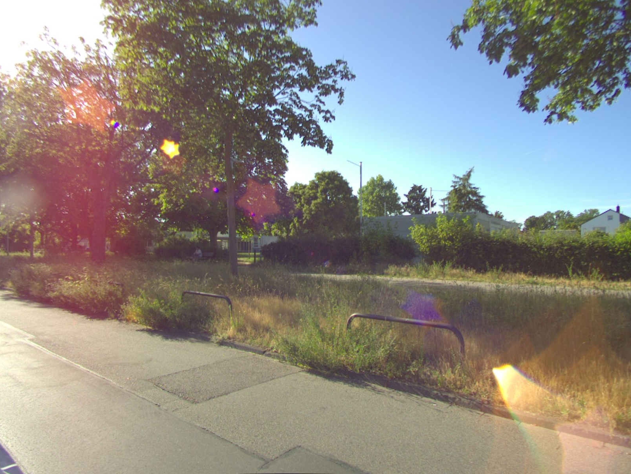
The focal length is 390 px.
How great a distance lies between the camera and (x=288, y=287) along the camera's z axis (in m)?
10.1

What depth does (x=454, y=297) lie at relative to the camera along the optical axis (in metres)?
8.94

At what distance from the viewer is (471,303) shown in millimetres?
7735

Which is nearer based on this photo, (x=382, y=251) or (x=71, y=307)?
(x=71, y=307)

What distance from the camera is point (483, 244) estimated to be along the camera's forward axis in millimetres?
15093

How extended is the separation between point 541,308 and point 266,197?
74.1 ft

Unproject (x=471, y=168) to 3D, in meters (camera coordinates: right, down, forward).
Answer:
(26.83, -11.59, 70.07)

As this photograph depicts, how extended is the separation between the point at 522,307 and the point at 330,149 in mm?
5400

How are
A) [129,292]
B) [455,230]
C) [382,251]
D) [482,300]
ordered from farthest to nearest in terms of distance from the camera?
[382,251] > [455,230] > [129,292] > [482,300]

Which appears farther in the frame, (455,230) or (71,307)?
(455,230)

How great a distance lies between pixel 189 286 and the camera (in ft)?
28.6

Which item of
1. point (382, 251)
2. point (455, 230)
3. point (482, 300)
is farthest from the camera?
point (382, 251)

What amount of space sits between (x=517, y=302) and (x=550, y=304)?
99 cm

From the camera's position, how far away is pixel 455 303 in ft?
25.4

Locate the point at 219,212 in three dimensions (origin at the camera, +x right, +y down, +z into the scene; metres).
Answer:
(-6.09, -1.50, 24.48)

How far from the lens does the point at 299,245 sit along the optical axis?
2060 centimetres

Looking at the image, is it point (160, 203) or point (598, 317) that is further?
point (160, 203)

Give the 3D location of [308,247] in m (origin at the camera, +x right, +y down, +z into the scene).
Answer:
(-0.35, 0.51, 20.12)

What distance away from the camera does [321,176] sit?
133 feet

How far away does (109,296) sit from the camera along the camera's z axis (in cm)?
900

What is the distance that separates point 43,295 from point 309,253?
39.6 feet

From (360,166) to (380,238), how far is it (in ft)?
23.0

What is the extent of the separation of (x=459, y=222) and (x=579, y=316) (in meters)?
10.2
